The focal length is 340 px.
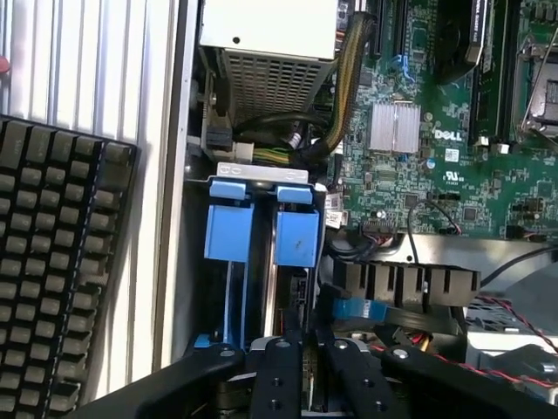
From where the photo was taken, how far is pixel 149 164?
0.32 meters

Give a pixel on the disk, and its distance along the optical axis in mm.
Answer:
[296,238], 170 mm

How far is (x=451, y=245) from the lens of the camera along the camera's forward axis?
0.33 meters

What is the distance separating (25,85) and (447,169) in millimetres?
396

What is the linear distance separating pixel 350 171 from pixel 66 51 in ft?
0.93

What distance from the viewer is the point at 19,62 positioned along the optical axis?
310 millimetres

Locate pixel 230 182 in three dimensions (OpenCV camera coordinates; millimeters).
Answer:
(-23, -15, 167)

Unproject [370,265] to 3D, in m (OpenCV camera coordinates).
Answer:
(0.064, 0.036, 0.239)

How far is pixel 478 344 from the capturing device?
239 millimetres

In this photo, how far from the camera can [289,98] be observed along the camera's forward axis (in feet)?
0.72

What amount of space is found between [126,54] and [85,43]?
0.04 meters

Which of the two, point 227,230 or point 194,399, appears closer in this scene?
point 194,399

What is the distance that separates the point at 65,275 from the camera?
0.941 feet

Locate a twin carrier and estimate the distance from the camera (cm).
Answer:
[228,230], 16.6 cm

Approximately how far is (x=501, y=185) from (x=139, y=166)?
0.34 metres

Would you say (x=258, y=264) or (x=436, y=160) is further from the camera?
(x=436, y=160)

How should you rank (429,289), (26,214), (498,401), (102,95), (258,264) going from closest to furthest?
(498,401) < (258,264) < (429,289) < (26,214) < (102,95)

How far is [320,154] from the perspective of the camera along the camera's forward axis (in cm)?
23.8

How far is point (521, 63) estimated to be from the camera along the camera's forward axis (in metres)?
0.32
